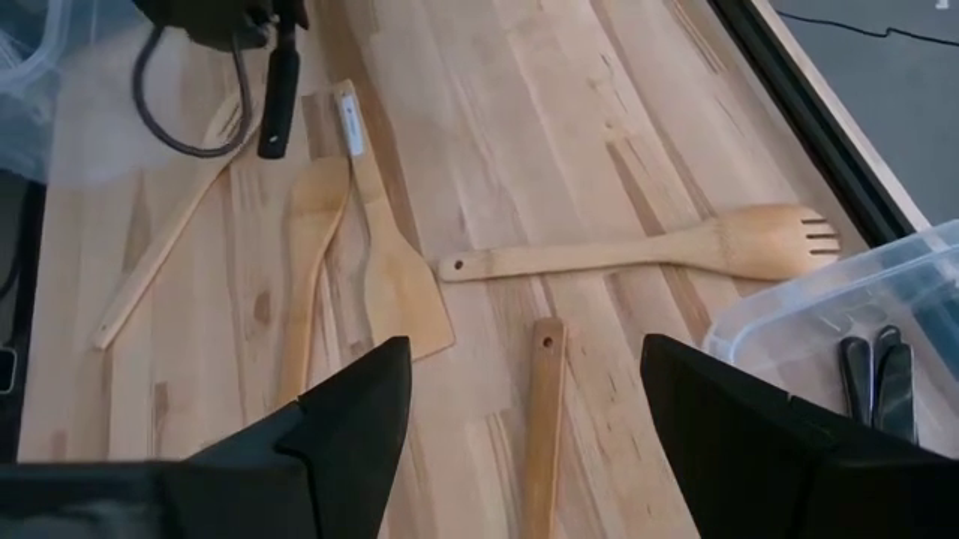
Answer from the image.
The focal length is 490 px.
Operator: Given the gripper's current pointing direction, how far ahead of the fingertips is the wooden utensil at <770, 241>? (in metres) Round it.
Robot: 0.24 metres.
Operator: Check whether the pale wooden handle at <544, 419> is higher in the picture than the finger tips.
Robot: Nope.
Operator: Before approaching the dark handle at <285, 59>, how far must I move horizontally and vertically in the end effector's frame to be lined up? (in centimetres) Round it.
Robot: It's 20 centimetres left and 8 centimetres up in the gripper's frame.
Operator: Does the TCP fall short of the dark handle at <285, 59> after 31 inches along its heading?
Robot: nope
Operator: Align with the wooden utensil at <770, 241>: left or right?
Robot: Right for the wooden utensil at <770, 241>.
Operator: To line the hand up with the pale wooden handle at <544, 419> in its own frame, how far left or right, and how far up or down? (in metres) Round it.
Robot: Go 0.03 metres right and 0.17 metres down.
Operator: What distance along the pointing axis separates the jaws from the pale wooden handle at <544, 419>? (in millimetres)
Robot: 192 millimetres from the fingertips.
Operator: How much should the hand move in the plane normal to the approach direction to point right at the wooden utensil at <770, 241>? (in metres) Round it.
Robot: You'd move 0.20 metres right and 0.05 metres down.
